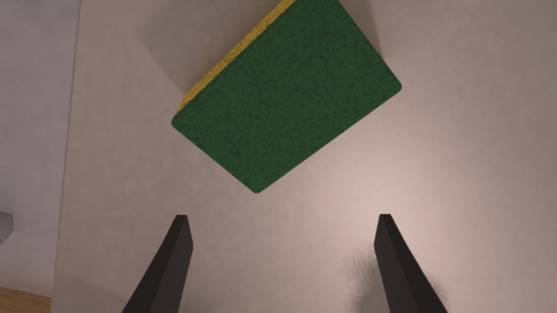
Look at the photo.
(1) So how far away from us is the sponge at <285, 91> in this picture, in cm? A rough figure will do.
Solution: 17 cm.
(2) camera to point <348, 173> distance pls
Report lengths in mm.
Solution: 244 mm.
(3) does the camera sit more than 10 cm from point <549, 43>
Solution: Yes.
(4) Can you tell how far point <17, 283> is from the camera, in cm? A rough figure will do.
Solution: 168 cm.
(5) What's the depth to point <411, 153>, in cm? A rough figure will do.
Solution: 23 cm.
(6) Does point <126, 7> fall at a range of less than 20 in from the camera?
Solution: Yes.
